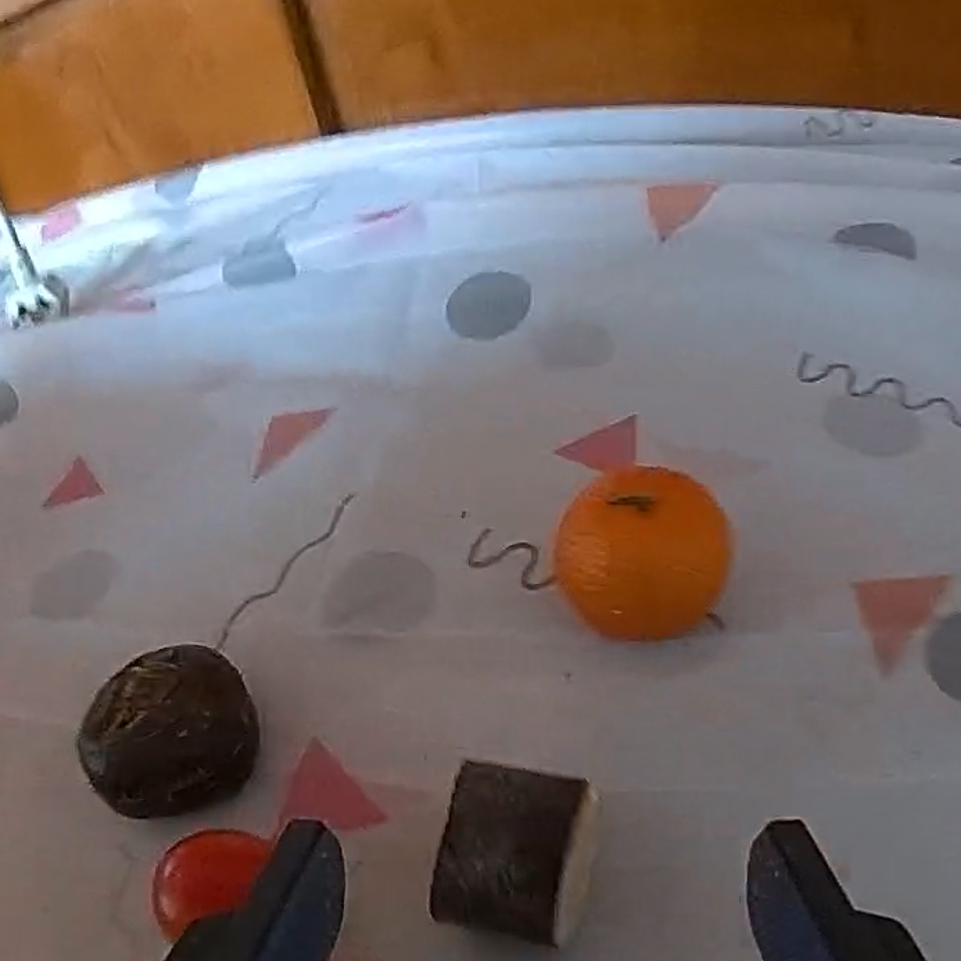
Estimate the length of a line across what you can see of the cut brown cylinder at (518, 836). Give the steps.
Physical size ≈ 2.8 cm
Edge pixels: (496, 935), (534, 772)
Size in pixels = √((534 - 496)² + (935 - 772)²) = 167 px
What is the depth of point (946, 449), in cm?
21.7
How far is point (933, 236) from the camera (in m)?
0.250
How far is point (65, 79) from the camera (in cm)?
36.1
